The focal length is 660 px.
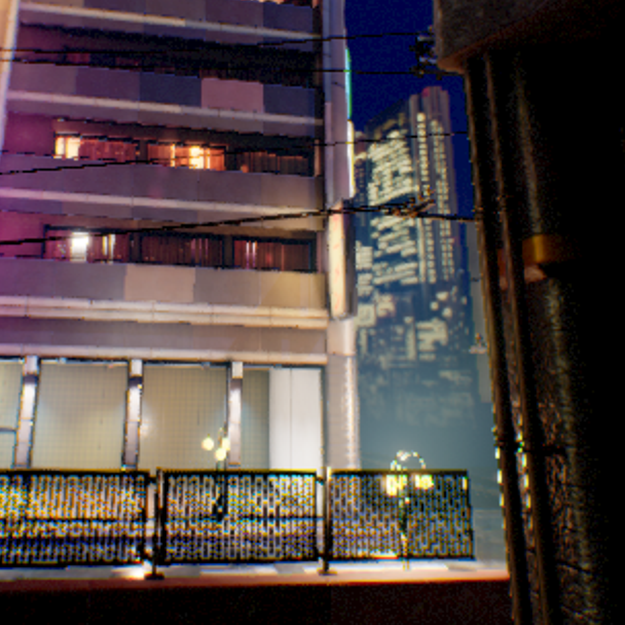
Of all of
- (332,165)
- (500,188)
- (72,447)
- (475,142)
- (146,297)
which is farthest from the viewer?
(72,447)

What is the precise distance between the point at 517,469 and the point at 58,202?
14.8 m

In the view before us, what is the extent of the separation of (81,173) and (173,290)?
4.52 meters

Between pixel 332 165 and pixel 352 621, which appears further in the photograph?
pixel 332 165

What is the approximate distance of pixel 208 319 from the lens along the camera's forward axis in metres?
19.5

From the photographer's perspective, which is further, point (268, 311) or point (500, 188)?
point (268, 311)

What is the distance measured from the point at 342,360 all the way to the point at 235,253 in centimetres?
483

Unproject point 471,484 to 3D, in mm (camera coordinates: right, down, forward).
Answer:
(6355, 6695, 29757)

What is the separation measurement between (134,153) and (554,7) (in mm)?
16790

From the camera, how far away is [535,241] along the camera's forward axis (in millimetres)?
7973

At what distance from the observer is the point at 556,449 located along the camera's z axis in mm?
7948

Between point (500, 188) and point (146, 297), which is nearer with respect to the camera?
point (500, 188)

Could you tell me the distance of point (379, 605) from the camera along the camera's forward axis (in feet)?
30.8

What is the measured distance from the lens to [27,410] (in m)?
18.0

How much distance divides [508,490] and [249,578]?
345 cm

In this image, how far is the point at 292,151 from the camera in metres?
22.3

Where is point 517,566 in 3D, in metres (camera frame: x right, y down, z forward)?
(2.19, 2.67, 8.19)

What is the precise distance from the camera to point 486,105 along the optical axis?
8.88 m

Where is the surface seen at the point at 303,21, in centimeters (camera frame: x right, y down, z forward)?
(-28, -1006, 2145)

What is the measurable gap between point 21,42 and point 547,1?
744 inches

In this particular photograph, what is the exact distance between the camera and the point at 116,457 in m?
25.6

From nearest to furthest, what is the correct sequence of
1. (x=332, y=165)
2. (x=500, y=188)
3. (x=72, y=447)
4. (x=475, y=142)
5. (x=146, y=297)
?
(x=500, y=188), (x=475, y=142), (x=146, y=297), (x=332, y=165), (x=72, y=447)

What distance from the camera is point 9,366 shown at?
24.8 meters
